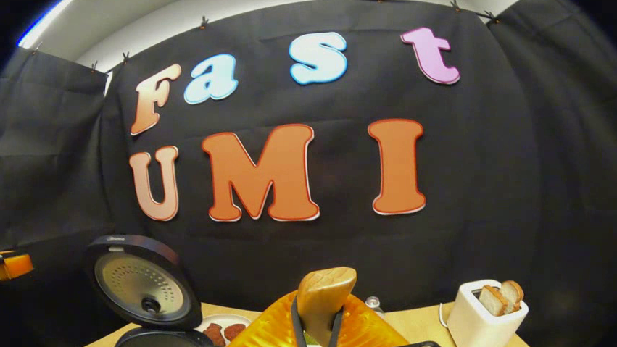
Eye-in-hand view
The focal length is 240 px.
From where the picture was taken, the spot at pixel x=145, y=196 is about 791 mm away.
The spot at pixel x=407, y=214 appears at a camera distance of 633 mm.
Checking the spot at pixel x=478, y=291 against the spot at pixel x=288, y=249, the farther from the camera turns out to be the spot at pixel x=288, y=249.
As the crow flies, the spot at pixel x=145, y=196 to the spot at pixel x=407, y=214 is 989 mm.
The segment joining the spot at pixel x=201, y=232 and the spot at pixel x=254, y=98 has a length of 548 mm.
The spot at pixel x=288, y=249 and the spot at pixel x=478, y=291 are 566 mm apart.
